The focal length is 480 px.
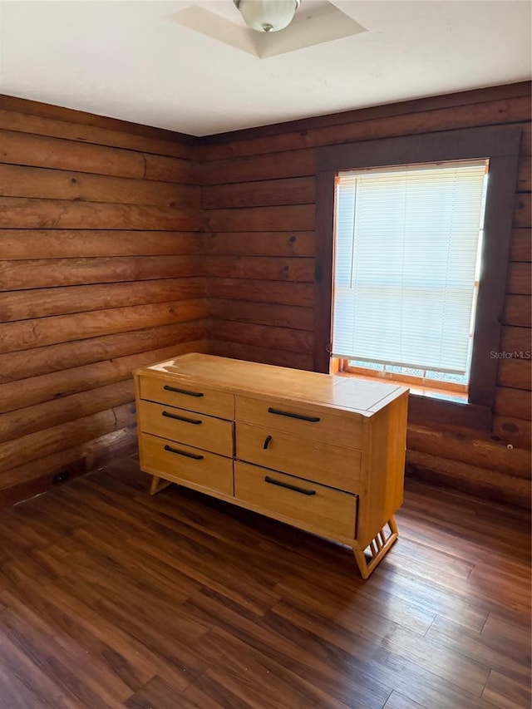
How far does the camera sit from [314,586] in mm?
2006

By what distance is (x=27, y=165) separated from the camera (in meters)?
2.48

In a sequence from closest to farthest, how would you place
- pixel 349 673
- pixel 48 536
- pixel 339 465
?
pixel 349 673, pixel 339 465, pixel 48 536

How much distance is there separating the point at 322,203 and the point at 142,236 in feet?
3.83

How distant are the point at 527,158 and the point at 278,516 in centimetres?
204

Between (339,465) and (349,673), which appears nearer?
(349,673)

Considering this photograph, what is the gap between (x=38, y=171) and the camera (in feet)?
8.32

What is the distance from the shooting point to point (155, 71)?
202 centimetres

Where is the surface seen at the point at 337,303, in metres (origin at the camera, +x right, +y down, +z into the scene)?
(0.45, -0.32, 3.00)

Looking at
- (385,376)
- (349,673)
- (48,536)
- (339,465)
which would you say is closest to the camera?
(349,673)

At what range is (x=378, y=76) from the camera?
212cm

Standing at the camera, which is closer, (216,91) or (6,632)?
(6,632)

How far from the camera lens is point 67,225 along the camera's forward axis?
8.84 ft

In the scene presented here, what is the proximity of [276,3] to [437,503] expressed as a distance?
2383mm

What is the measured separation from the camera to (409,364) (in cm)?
277

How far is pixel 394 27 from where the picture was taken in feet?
5.32

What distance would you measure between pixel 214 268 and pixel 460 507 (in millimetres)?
2239

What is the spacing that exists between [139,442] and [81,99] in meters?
1.79

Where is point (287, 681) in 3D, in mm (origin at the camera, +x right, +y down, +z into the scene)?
(69, 1072, 1581)

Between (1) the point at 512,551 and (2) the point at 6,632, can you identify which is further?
(1) the point at 512,551

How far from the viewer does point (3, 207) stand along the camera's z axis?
2.42 metres

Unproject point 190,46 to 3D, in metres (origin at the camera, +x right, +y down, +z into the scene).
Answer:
(-0.27, -1.12, 1.75)

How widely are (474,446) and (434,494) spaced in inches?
13.8
